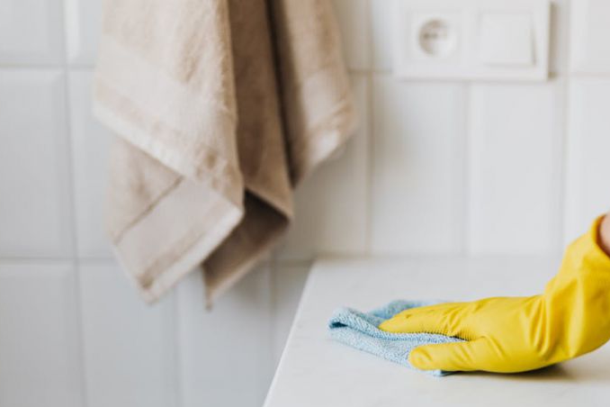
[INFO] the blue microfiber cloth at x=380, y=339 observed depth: 1.30 m
